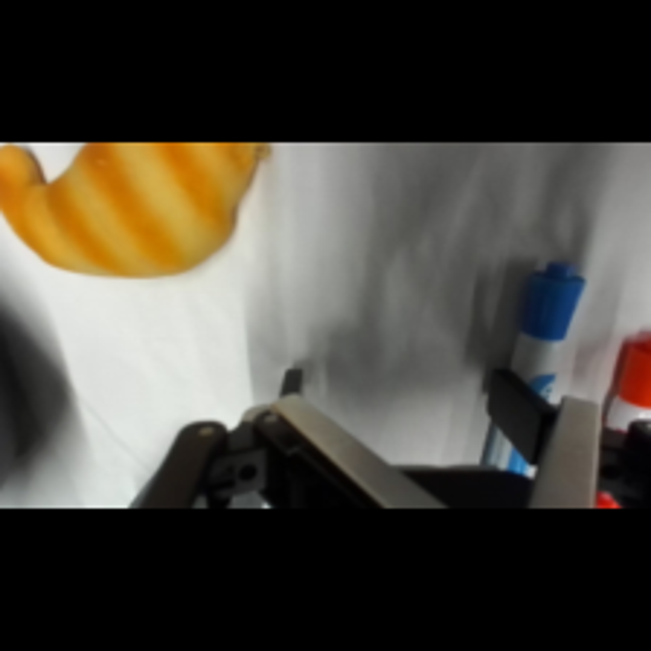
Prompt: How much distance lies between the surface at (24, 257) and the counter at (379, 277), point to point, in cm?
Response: about 14.7 centimetres

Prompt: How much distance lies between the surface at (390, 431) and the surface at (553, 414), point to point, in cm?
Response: about 7.2 centimetres

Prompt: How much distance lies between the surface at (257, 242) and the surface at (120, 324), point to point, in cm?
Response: about 7.3 centimetres

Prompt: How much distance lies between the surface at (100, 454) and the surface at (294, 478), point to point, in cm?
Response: about 14.2 centimetres

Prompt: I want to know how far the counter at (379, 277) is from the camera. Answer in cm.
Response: about 13.9 centimetres

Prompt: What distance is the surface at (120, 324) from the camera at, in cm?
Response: about 15.5 centimetres

